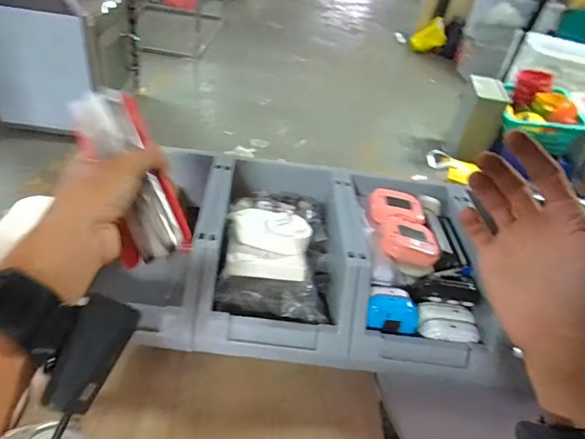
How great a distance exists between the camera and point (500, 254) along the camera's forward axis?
323 millimetres

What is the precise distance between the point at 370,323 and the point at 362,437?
0.108m

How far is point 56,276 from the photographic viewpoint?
25.6 cm

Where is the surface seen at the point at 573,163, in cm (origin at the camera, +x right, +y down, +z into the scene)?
(142.1, -28.3, 227.7)

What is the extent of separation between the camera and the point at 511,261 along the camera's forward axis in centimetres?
31.3

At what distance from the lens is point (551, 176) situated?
32.1cm

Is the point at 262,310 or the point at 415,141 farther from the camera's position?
the point at 415,141

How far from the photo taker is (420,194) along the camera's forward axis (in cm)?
58.8

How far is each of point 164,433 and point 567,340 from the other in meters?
0.330

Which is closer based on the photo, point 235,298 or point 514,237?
point 514,237

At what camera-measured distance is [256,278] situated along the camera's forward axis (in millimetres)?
451

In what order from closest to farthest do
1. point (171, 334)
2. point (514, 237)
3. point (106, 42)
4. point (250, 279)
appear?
point (514, 237), point (171, 334), point (250, 279), point (106, 42)

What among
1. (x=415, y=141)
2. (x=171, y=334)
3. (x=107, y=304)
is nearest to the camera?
(x=107, y=304)

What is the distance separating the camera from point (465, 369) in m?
0.440

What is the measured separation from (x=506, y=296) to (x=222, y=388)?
271 millimetres

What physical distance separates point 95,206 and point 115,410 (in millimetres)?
216

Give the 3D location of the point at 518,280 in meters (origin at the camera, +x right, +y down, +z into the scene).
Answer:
(0.153, 0.042, 0.301)

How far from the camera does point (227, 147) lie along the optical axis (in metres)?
2.094

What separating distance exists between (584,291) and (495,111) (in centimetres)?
223.8

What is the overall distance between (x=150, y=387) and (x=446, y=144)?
8.789 ft

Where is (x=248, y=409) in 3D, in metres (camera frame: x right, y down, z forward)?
(-0.043, 0.183, 0.405)

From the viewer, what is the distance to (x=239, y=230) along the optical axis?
1.586 ft

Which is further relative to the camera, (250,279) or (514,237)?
(250,279)
